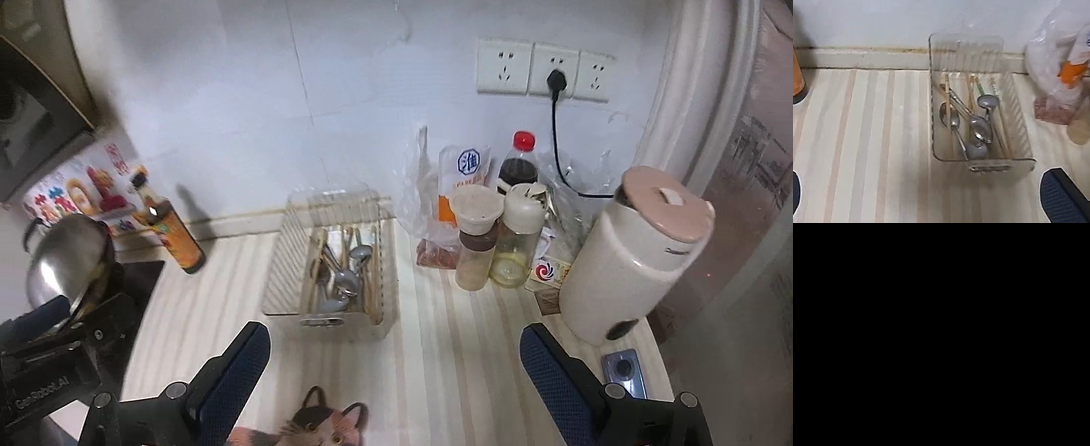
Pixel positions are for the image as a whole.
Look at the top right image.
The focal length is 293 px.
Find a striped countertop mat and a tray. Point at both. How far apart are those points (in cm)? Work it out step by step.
Striped countertop mat: pixel (864, 143), depth ~ 49.1 cm
Tray: pixel (1015, 138), depth ~ 50.5 cm
Gap in the image plane ~ 26.8 cm
Depth gap = 50.5 - 49.1 = 1.4 cm
Total distance = sqrt(gap in the image plane**2 + depth gap**2) = sqrt(26.8**2 + 1.4**2) = 26.8 cm
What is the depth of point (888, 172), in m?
0.46
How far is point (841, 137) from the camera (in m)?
0.50
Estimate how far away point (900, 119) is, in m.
0.53
